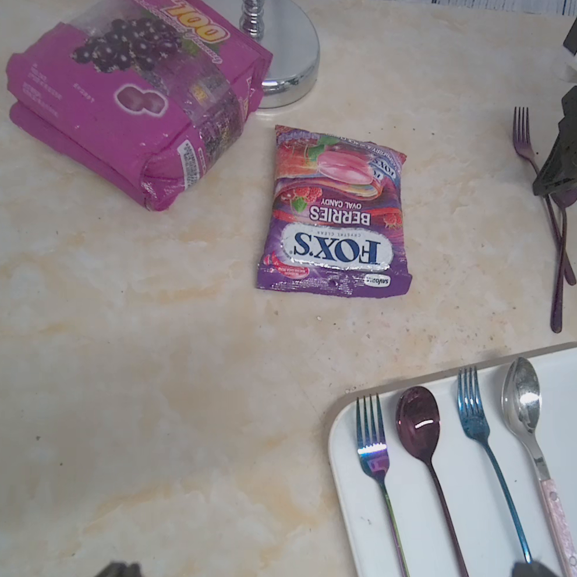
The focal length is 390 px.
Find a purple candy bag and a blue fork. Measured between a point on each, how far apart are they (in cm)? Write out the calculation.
Purple candy bag: at (336, 234), depth ≈ 32.4 cm
Blue fork: at (468, 397), depth ≈ 32.7 cm
Difference across the image ≈ 16.8 cm
Depth difference = 32.7 - 32.4 = 0.3 cm
Total distance = √(difference across the image² + depth difference²) = √(16.8² + 0.3²) = 16.8 cm
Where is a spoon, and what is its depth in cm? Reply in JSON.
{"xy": [418, 411], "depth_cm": 29.7}
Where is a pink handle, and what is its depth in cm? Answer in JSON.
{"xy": [554, 509], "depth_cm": 31.1}
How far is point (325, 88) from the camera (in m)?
0.41
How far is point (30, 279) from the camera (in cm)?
28.5
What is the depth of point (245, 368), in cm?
29.8
